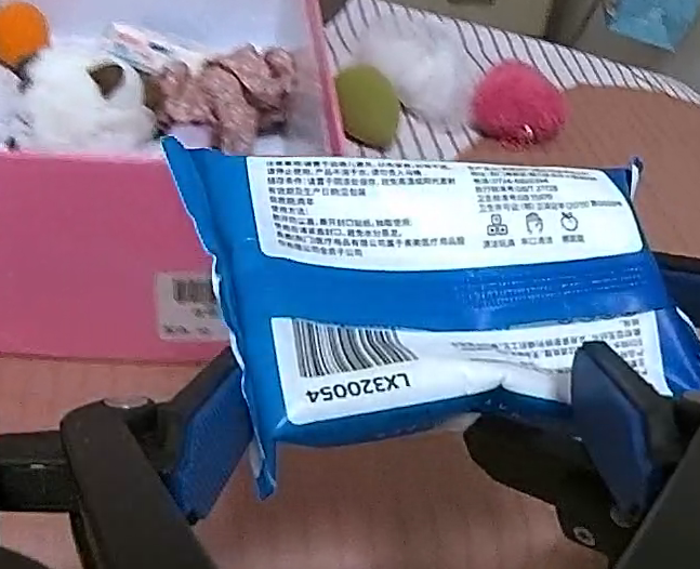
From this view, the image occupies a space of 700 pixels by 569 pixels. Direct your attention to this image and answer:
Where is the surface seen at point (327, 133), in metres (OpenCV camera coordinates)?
(-0.009, -0.060, 0.321)

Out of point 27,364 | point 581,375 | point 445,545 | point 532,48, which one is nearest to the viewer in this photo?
point 581,375

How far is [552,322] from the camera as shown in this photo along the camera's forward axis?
16.3cm

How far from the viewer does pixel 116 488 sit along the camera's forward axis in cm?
8.4

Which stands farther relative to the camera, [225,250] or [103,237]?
[103,237]

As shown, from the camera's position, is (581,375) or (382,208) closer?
(581,375)

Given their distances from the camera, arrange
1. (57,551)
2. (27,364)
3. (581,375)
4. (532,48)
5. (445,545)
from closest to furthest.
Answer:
1. (581,375)
2. (57,551)
3. (445,545)
4. (27,364)
5. (532,48)

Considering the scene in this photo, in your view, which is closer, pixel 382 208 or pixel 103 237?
pixel 382 208

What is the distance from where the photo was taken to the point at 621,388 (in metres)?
0.12

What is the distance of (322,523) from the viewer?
30.5 centimetres

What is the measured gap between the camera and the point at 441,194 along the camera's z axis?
177 millimetres

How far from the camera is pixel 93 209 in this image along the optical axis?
0.923 ft

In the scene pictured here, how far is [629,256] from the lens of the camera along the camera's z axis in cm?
17.8

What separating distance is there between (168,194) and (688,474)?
0.750 feet

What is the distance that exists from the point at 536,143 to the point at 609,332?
380 mm

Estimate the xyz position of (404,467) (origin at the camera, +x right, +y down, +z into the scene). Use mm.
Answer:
(21, 76, 328)

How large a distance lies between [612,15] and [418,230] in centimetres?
91.6

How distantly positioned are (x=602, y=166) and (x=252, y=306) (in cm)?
41.6

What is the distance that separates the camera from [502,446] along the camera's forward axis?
0.15 metres

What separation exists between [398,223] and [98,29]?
1.404 feet

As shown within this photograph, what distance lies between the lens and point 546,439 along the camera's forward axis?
0.479 feet

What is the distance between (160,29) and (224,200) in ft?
1.33

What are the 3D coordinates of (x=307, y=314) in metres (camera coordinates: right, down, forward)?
(-0.008, 0.006, 0.157)
